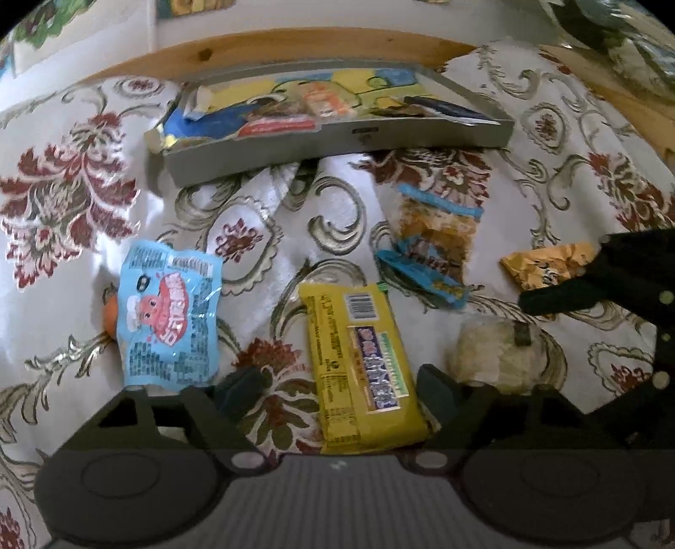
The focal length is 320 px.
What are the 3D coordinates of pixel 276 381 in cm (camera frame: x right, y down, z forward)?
(-3.4, 4.7, 16.0)

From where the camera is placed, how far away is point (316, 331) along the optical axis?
173mm

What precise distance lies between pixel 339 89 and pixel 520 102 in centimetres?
24.5

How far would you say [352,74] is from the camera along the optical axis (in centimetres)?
38.9

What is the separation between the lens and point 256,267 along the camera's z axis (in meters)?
0.19

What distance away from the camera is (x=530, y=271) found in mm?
207

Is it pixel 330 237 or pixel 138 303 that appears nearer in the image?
pixel 138 303

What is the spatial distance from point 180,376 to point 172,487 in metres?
0.11

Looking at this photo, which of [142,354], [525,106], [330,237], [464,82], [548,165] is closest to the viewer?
[142,354]

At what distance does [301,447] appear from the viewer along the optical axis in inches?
5.36

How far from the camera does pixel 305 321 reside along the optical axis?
0.18 meters

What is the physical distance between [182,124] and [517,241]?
333 mm

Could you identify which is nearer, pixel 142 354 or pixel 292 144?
pixel 142 354

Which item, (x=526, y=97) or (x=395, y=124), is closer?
(x=395, y=124)

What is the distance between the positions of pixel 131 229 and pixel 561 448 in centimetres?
28.8

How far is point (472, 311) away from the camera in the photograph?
0.647 ft

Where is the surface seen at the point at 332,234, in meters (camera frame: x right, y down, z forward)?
(-0.005, -0.039, 0.204)

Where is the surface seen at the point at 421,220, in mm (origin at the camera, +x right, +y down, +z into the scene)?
(62, -56, 230)

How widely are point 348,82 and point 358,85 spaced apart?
0.02 meters

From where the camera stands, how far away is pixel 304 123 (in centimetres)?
21.7

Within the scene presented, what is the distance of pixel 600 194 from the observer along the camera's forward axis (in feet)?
0.69

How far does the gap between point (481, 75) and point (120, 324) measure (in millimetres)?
492

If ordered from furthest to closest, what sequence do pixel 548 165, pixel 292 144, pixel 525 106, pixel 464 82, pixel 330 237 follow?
pixel 464 82
pixel 525 106
pixel 548 165
pixel 292 144
pixel 330 237
